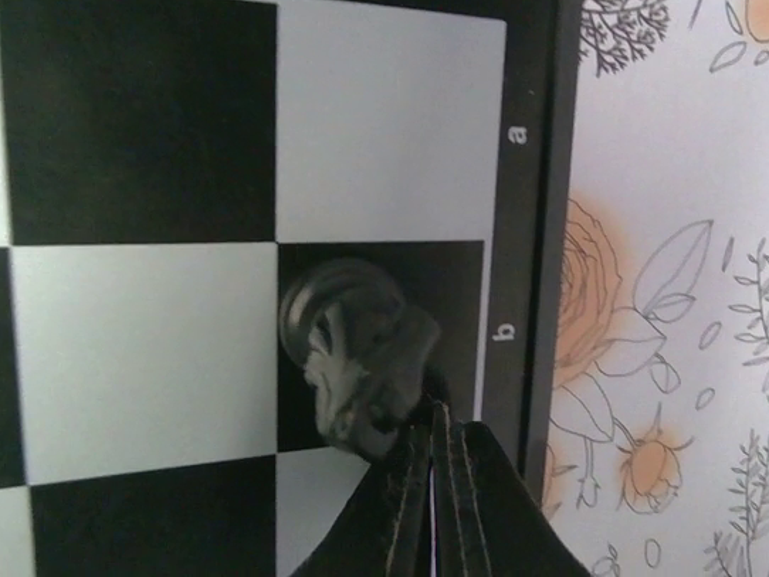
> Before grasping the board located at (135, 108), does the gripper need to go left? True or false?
true
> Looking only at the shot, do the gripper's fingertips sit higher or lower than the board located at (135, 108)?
lower
